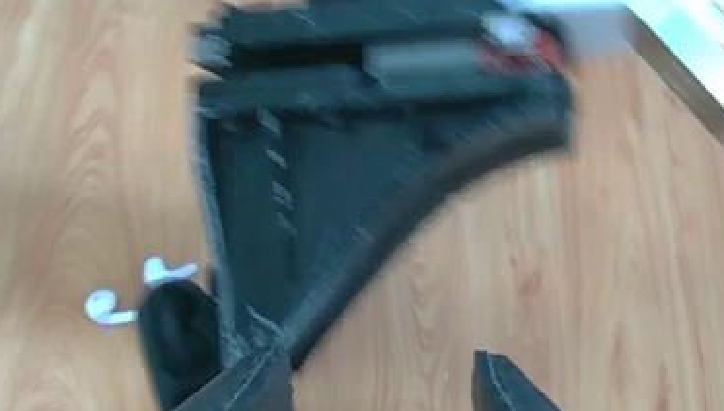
i need the depth for pixel (137, 193) approximately 50.6 cm
What's the depth to pixel (92, 232)? approximately 48.7 cm
Are the camera and pixel (520, 287) separated by more than 80 cm? Return a boolean. false
please estimate depth for pixel (425, 67) approximately 22.1 cm
Which of the two, pixel (279, 30) or pixel (479, 221), is further from the camera? pixel (479, 221)
